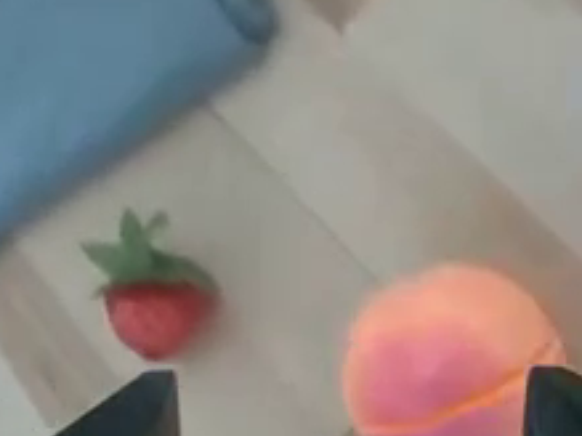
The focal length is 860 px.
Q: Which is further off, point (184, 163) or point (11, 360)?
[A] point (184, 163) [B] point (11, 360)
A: B
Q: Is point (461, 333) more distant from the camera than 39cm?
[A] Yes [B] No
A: B
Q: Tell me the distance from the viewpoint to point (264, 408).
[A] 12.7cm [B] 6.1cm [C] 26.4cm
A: C
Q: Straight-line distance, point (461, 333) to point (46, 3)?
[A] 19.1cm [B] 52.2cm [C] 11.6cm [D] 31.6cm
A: A
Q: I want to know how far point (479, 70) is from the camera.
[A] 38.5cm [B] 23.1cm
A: B
